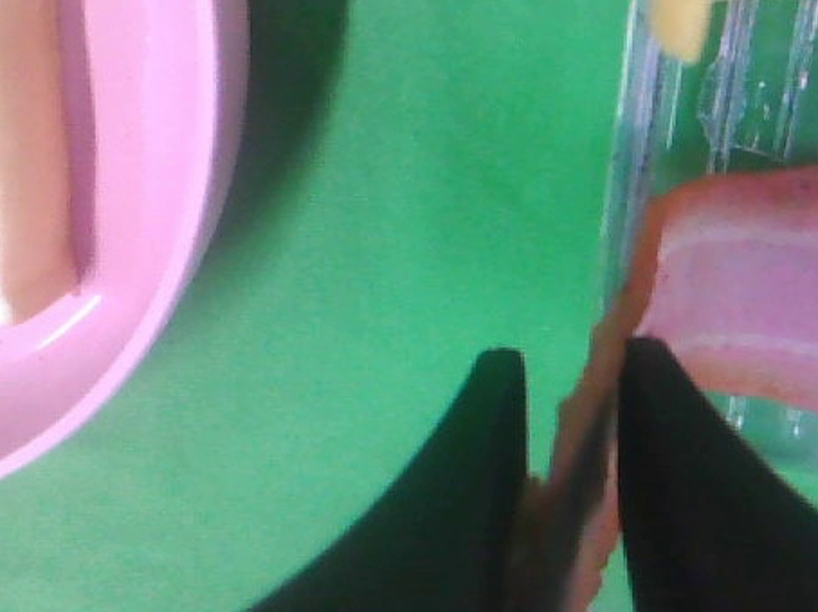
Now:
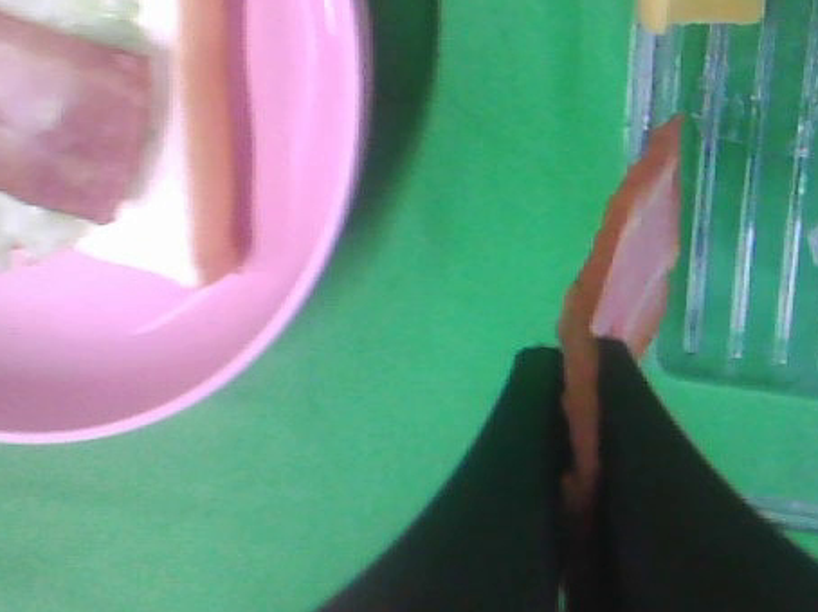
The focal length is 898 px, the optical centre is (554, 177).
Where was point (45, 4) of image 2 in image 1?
out of view
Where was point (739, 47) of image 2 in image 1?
[769, 28]
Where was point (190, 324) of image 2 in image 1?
[15, 368]
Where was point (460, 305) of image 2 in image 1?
[381, 346]
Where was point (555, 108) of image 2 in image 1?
[512, 98]
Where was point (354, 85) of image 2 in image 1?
[220, 66]
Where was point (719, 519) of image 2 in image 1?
on the gripper
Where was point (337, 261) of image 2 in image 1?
[217, 286]
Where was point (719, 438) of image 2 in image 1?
hidden
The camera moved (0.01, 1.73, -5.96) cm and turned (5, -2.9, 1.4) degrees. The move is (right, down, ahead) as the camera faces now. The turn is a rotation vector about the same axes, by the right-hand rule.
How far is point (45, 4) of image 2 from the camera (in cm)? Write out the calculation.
Same point in image 1: out of view, so can't triangulate
Depth by eye ≈ 21.8 cm
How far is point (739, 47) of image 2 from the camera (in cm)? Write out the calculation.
Same point in image 1: (769, 28)
Lens distortion: small
Corrected for the turn = (769, 28) rotated by (-5, 2.9, -1.4) degrees = (812, 100)
Shift in x = 812 − 739 = 73 px
Pixels from centre = 812 − 554 = 258 px
Depth = (focal length × move right − pixels from centre × move ahead) ÷ shift = (898 × 0.01 − 258 × (-5.96)) ÷ 73 = (8.98 − (-1537.68)) ÷ 73 = 1546.66 ÷ 73 = 21.2 cm
